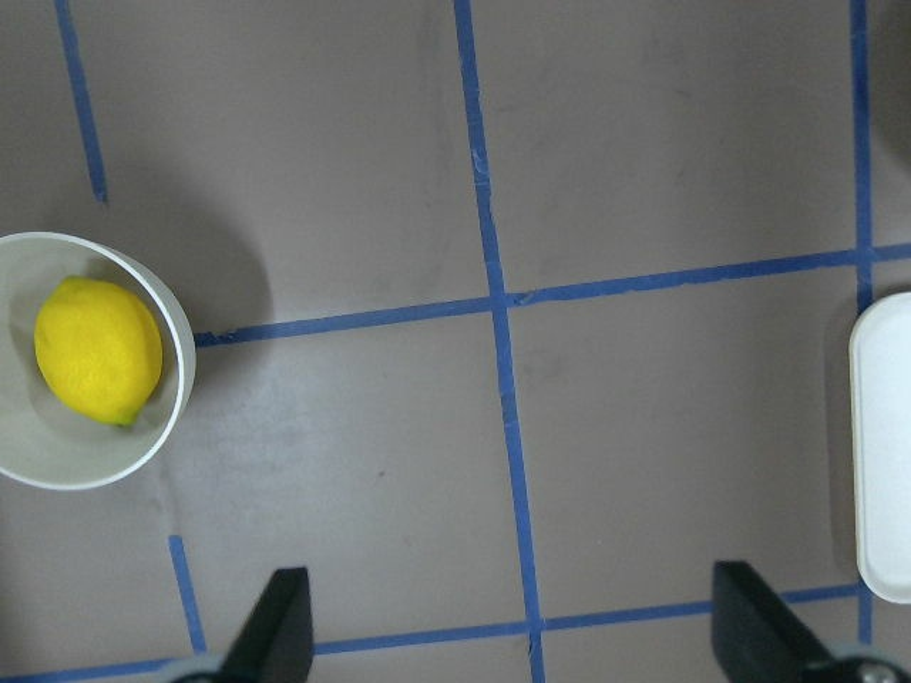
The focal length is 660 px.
Please say distance from gripper finger tip until the bowl at (87, 470).
The fingertips are 0.338 m from the bowl at (87, 470).
